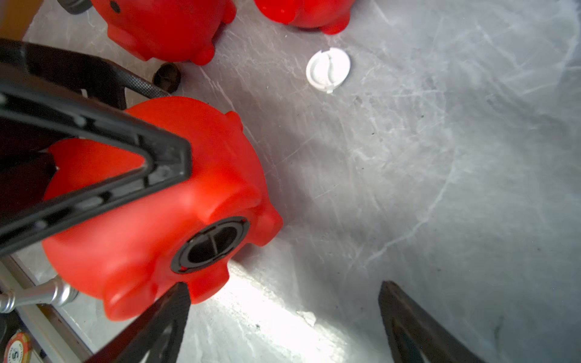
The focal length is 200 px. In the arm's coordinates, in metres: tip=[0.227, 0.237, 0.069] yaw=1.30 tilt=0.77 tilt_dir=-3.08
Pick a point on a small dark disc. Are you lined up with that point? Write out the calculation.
Small dark disc: at (166, 77)
Where the gripper would land if it went straight down: (309, 272)
Gap right in the image ≈ -0.158 m
Gap up in the image ≈ 0.183 m
Image right, in the arm's axes = (cos(yaw), sin(yaw)) = (cos(1.30), sin(1.30)) = (0.267, 0.964)
Image up, in the arm's axes = (-sin(yaw), cos(yaw)) = (-0.964, 0.267)
Move = gap right × image right + gap up × image up = -0.158 × (0.267, 0.964) + 0.183 × (-0.964, 0.267) = (-0.219, -0.103) m
New position = tip + move = (0.227, 0.237) + (-0.219, -0.103) = (0.008, 0.134) m
Length of the move = √((-0.219)² + (-0.103)²) = 0.242 m
Lined up (within 0.02 m)? 0.242 ≥ 0.02, so no
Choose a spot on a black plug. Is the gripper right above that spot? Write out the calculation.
Black plug: at (211, 244)
Where the gripper would land if it went straight down: (309, 272)
Gap right in the image ≈ -0.042 m
Gap up in the image ≈ 0.020 m
Image right, in the arm's axes = (cos(yaw), sin(yaw)) = (cos(1.30), sin(1.30)) = (0.267, 0.964)
Image up, in the arm's axes = (-sin(yaw), cos(yaw)) = (-0.964, 0.267)
Move = gap right × image right + gap up × image up = -0.042 × (0.267, 0.964) + 0.020 × (-0.964, 0.267) = (-0.030, -0.035) m
New position = tip + move = (0.227, 0.237) + (-0.030, -0.035) = (0.197, 0.202) m
Length of the move = √((-0.030)² + (-0.035)²) = 0.046 m
Lined up (within 0.02 m)? 0.046 ≥ 0.02, so no
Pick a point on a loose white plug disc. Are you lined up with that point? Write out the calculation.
Loose white plug disc: at (327, 71)
Where the gripper would land if it went straight down: (309, 272)
Gap right in the image ≈ 0.020 m
Gap up in the image ≈ 0.149 m
Image right, in the arm's axes = (cos(yaw), sin(yaw)) = (cos(1.30), sin(1.30)) = (0.267, 0.964)
Image up, in the arm's axes = (-sin(yaw), cos(yaw)) = (-0.964, 0.267)
Move = gap right × image right + gap up × image up = 0.020 × (0.267, 0.964) + 0.149 × (-0.964, 0.267) = (-0.138, 0.059) m
New position = tip + move = (0.227, 0.237) + (-0.138, 0.059) = (0.089, 0.296) m
Length of the move = √((-0.138)² + 0.059²) = 0.150 m
Lined up (within 0.02 m)? 0.150 ≥ 0.02, so no
